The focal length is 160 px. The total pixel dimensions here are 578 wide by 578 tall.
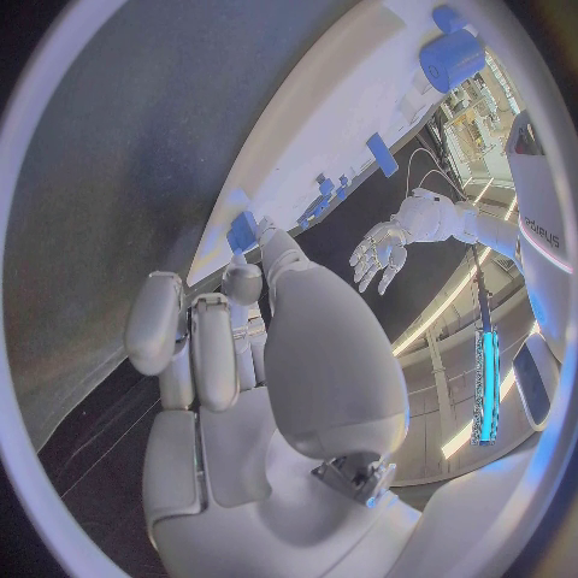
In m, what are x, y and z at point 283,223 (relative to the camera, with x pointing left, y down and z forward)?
(0.000, -0.081, 0.245)

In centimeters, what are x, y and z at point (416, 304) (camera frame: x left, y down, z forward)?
(-110.3, 10.3, 108.8)

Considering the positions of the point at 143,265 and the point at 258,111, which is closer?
the point at 258,111

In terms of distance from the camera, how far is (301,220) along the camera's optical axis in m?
0.301

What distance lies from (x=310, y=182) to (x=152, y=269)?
140 mm

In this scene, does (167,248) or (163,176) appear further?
(167,248)

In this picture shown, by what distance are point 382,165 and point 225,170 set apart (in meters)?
0.148

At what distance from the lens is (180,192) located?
0.225 ft

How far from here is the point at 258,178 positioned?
0.082m

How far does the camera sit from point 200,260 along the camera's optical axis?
0.137m

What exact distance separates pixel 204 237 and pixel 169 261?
0.032 m

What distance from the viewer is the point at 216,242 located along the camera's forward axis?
132 mm

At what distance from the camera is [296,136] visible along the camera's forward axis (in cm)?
6.5

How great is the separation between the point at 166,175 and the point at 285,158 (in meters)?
0.059

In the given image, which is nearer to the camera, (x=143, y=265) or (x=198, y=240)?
(x=143, y=265)

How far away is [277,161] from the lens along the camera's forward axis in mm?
74

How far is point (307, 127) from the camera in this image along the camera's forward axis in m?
0.062

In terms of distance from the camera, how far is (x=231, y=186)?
8.8cm

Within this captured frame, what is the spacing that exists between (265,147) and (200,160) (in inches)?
1.31

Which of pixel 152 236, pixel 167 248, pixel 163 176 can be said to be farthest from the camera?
pixel 167 248

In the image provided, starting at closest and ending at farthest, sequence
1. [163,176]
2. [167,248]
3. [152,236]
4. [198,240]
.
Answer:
[163,176] → [152,236] → [167,248] → [198,240]

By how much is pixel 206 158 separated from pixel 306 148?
54 millimetres

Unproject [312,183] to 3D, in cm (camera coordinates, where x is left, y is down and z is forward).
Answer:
(-2.6, -7.8, 13.6)
